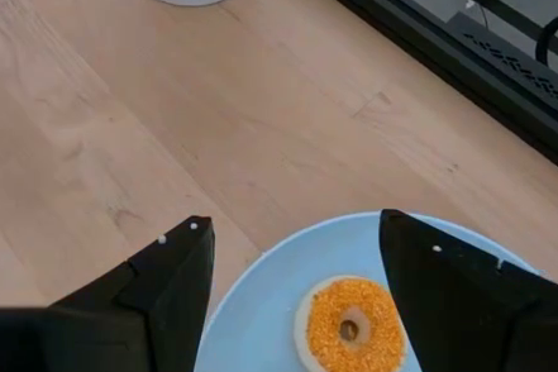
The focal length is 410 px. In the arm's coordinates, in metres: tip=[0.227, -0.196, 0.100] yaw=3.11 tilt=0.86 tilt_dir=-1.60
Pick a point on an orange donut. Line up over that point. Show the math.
Orange donut: at (353, 329)
Where the gripper would land: (282, 294)
Gap right in the image ≈ 0.030 m
Gap up in the image ≈ -0.016 m
Image right, in the arm's axes = (cos(yaw), sin(yaw)) = (cos(3.11), sin(3.11)) = (-1.000, 0.032)
Image up, in the arm's axes = (-sin(yaw), cos(yaw)) = (-0.032, -1.000)
Move = gap right × image right + gap up × image up = 0.030 × (-1.000, 0.032) + (-0.016) × (-0.032, -1.000) = (-0.029, 0.017) m
Goal = tip + move = (0.227, -0.196) + (-0.029, 0.017) = (0.198, -0.179) m
Length of the move = √((-0.029)² + 0.017²) = 0.034 m
Lined up before moving (within 0.02 m)? 0.034 ≥ 0.02, so no
